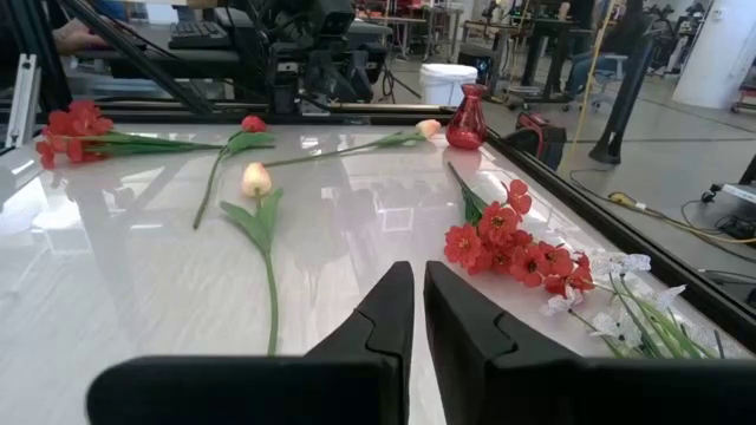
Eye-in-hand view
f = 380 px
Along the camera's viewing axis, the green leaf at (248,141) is 58.7 cm out.
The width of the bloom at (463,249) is 3.7 cm.
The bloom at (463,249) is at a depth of 34.1 cm.
